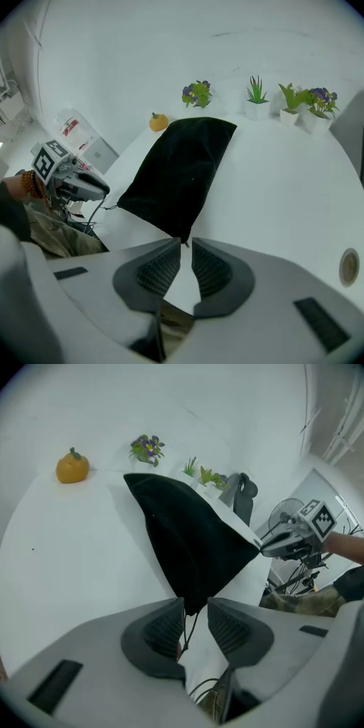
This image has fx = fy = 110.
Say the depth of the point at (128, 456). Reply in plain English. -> Looks like 31.3 centimeters.
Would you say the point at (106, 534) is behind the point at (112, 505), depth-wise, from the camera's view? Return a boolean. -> False
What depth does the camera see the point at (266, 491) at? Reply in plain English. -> 128.2 centimeters from the camera.
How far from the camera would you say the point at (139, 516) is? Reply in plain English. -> About 24.3 centimeters from the camera.
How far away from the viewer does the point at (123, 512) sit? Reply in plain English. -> Roughly 22.9 centimeters from the viewpoint.
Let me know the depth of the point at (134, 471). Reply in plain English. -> Somewhere near 34.3 centimeters.
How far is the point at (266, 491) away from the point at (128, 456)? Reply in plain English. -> ~187.4 centimeters
